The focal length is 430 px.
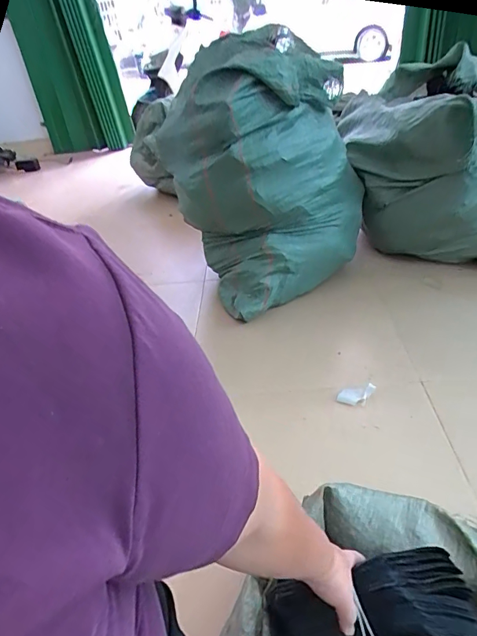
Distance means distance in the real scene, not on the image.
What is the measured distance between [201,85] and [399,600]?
1.235 meters

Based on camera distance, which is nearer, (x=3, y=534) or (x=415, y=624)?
(x=3, y=534)

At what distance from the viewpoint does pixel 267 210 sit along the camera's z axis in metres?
1.241

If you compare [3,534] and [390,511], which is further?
[390,511]

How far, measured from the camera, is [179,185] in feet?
4.633

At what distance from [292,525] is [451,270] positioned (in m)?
1.280

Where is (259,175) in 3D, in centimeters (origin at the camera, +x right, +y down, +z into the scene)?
(6.0, -40.5, 121.1)

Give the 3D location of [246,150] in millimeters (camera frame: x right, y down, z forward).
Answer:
(24, -488, 1241)

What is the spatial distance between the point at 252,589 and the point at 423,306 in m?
0.951

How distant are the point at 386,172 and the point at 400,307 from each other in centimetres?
45.0

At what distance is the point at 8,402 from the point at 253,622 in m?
0.613

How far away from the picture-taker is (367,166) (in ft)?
4.676

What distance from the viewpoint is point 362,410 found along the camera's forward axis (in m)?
1.002

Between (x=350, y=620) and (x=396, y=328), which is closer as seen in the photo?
(x=350, y=620)

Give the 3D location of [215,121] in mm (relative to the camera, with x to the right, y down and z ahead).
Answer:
(-64, -535, 1165)

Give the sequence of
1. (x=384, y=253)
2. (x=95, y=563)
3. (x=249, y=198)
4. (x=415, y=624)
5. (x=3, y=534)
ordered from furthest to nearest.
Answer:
(x=384, y=253), (x=249, y=198), (x=415, y=624), (x=95, y=563), (x=3, y=534)

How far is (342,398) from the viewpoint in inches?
40.56

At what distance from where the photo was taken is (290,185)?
3.920ft

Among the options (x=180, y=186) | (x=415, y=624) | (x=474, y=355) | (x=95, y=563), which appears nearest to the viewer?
(x=95, y=563)

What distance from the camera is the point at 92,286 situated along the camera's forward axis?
172mm

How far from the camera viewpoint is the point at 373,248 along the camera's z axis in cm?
157.7

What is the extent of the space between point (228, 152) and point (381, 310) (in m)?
0.658

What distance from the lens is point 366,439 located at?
0.939m
